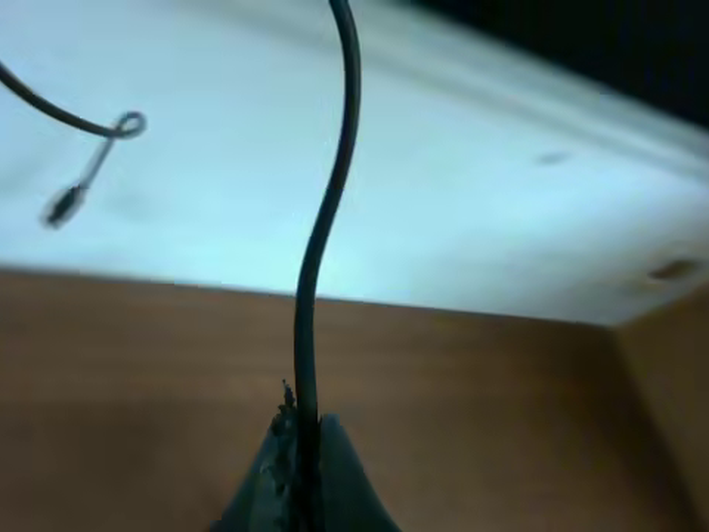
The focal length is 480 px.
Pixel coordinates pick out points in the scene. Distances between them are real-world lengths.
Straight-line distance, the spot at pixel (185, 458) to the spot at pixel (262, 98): 371 mm.
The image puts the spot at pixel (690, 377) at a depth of 908 mm.
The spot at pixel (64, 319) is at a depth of 502 mm.
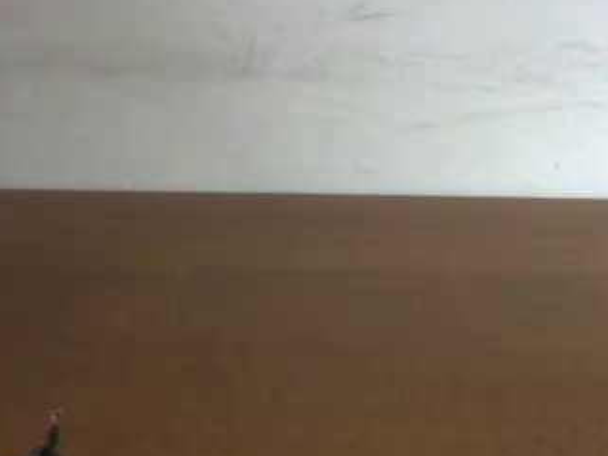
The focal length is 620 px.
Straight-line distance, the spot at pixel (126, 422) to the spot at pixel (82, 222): 298 mm.
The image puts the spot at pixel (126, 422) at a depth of 354 mm.
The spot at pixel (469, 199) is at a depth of 609 mm.
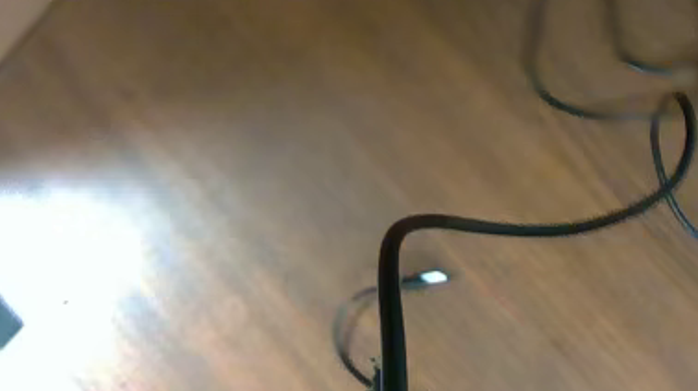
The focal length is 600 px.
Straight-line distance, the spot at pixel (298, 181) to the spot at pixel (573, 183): 192 mm.
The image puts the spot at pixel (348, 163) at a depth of 428 mm.
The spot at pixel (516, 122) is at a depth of 401 mm.
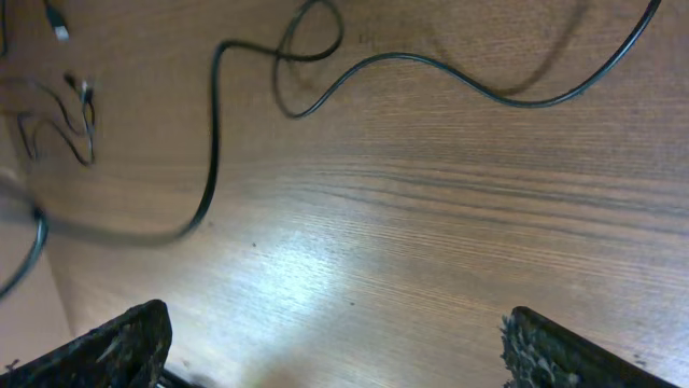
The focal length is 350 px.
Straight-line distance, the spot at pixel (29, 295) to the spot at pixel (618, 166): 997 mm.
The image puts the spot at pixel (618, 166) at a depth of 187 mm.
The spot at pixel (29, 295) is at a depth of 727 mm.
